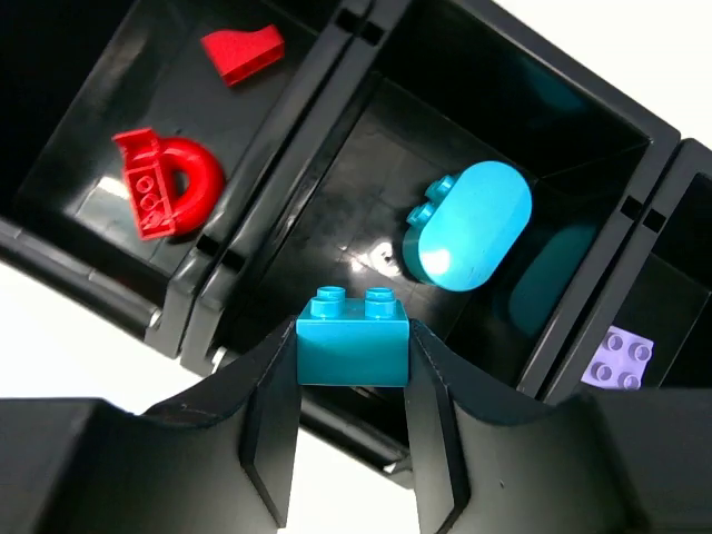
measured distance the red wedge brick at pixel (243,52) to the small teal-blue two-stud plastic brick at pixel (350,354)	0.15 m.
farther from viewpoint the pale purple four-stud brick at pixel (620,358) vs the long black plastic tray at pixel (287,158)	The pale purple four-stud brick.
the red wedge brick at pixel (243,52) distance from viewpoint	0.20 m.
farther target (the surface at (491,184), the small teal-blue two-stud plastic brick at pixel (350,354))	The surface at (491,184).
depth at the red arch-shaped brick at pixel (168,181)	0.20 m.
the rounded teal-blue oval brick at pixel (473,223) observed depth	0.19 m.
